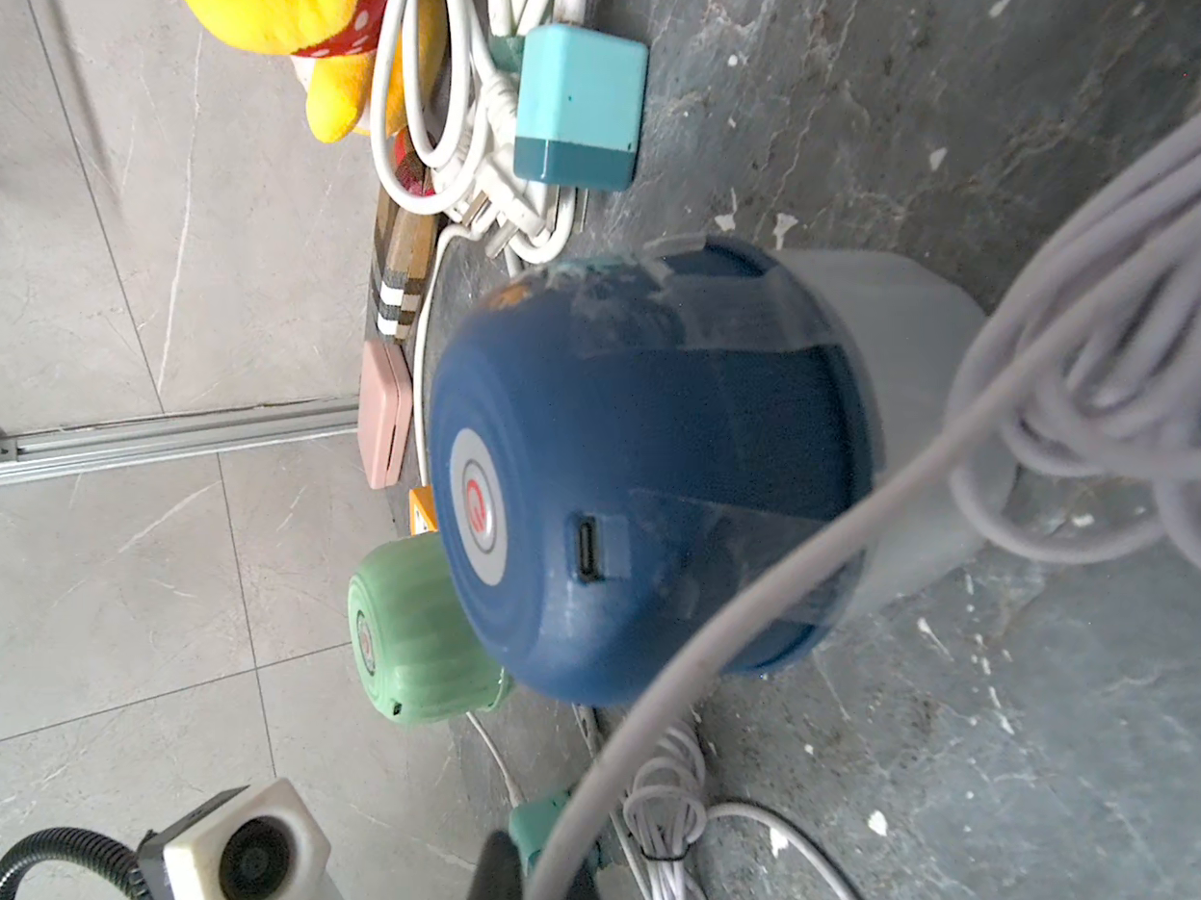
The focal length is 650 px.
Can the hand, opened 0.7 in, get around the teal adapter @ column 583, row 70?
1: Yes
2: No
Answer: 2
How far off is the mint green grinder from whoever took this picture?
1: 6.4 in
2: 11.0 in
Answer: 2
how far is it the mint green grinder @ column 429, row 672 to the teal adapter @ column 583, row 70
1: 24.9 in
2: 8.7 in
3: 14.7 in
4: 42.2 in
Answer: 2
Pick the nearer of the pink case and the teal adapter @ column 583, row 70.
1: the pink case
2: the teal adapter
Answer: 2
